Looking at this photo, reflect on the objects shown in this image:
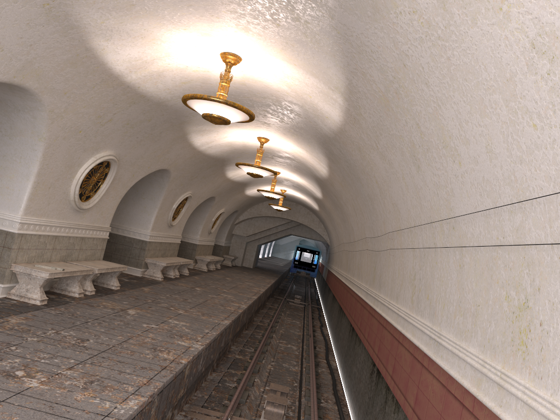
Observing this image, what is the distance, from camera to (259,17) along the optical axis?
517cm

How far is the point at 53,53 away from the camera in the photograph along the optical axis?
569cm

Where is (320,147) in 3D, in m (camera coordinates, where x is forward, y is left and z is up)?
(9.41, -0.79, 1.22)

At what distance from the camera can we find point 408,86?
13.0 ft

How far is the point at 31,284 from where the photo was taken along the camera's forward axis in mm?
7309

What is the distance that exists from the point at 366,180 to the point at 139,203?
760cm

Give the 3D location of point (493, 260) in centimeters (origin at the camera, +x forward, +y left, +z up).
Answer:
(318, -140, -33)

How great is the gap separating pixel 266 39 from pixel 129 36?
5.67ft

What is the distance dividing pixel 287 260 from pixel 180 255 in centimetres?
4326

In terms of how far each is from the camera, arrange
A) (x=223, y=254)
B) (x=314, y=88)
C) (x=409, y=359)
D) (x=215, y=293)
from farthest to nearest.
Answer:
1. (x=223, y=254)
2. (x=215, y=293)
3. (x=314, y=88)
4. (x=409, y=359)

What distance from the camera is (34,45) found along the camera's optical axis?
5388 millimetres

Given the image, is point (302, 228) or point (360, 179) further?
point (302, 228)

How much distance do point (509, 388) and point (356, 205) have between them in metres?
7.50

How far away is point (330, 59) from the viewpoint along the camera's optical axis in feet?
16.8

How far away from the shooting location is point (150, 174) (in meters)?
12.6

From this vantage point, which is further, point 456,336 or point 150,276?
point 150,276

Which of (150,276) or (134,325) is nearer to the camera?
(134,325)

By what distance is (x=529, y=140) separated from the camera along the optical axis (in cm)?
250

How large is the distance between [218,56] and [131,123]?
8.62ft

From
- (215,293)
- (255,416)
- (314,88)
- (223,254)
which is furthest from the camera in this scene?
(223,254)

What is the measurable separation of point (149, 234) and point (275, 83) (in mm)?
7438

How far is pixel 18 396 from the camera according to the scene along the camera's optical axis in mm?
3927

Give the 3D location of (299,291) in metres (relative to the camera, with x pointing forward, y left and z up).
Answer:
(32.85, -1.32, -5.54)
